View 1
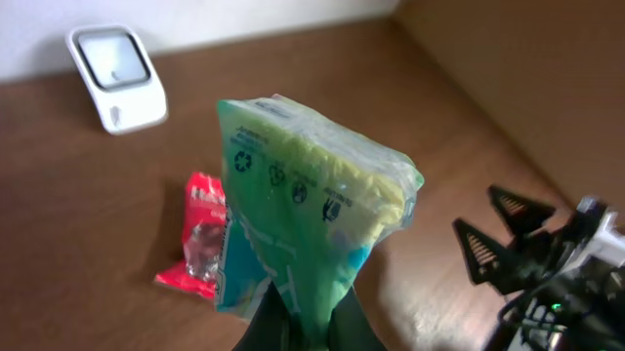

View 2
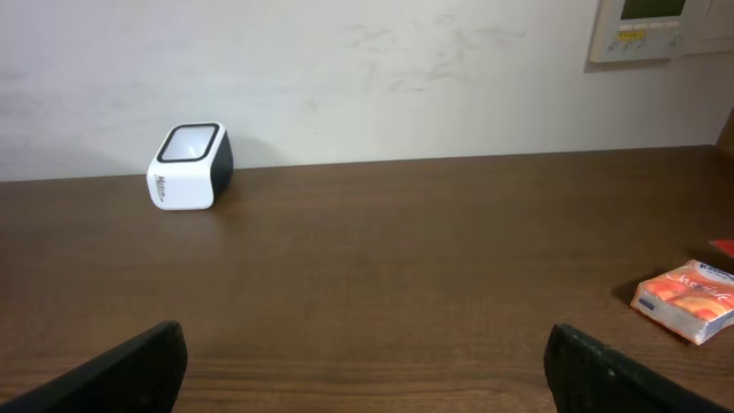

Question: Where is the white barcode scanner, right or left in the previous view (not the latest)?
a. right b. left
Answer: b. left

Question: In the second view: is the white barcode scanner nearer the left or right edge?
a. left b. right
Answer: a. left

